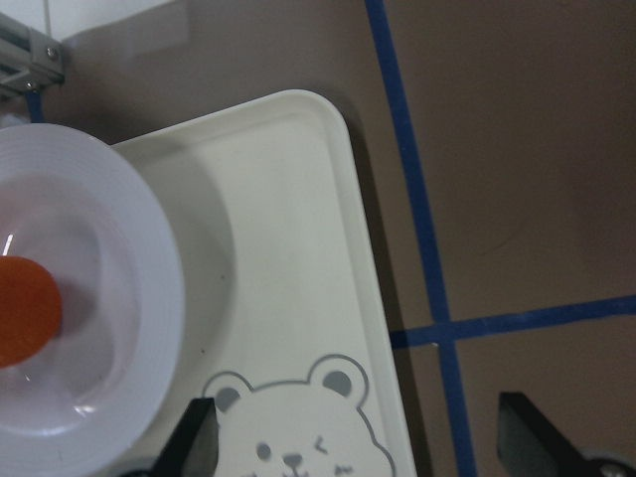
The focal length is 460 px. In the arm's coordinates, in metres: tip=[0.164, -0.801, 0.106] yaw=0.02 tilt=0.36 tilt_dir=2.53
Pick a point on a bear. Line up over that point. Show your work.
Bear: at (303, 427)
Spot straight below the gripper: (395, 358)
Error right in the picture ≈ -0.055 m
Error up in the picture ≈ -0.041 m
Picture right, in the arm's axes = (cos(yaw), sin(yaw)) = (cos(0.02), sin(0.02)) = (1.000, 0.020)
Picture up, in the arm's axes = (-sin(yaw), cos(yaw)) = (-0.020, 1.000)
Move = error right × picture right + error up × picture up = -0.055 × (1.000, 0.020) + (-0.041) × (-0.020, 1.000) = (-0.054, -0.042) m
Goal = tip + move = (0.164, -0.801) + (-0.054, -0.042) = (0.110, -0.843) m
Length of the move = √((-0.054)² + (-0.042)²) = 0.068 m
Lined up before moving (within 0.02 m)? 0.068 ≥ 0.02, so no
